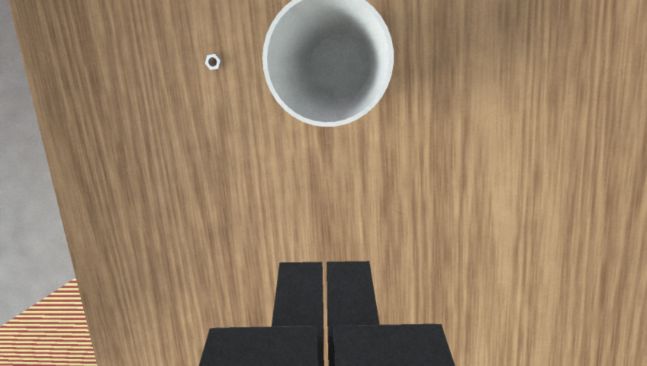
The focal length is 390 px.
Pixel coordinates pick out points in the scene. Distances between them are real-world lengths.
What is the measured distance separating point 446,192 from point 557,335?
0.184 metres

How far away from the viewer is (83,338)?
1.231 metres

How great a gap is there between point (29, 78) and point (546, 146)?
0.497m

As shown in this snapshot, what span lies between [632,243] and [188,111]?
0.430 metres

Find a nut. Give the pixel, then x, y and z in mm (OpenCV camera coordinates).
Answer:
(210, 59), at (-104, -113, 363)

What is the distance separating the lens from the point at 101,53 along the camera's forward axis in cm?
37.8

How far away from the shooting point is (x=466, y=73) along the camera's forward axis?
341 millimetres

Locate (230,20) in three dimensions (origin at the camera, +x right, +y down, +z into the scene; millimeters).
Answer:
(-84, -146, 356)

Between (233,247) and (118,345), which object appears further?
(118,345)

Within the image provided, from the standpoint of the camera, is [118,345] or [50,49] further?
[118,345]

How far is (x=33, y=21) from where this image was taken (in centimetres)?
37.9

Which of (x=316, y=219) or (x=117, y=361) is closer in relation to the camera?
(x=316, y=219)

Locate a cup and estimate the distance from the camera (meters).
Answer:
(328, 59), 0.349 meters

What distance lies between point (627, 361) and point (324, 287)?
0.305 m

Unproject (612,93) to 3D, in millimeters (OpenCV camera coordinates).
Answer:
(242, -75, 330)

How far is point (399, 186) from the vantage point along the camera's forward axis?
1.223 feet

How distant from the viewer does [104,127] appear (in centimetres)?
39.7

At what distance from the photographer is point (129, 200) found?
0.413m

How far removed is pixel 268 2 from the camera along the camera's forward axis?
348 millimetres
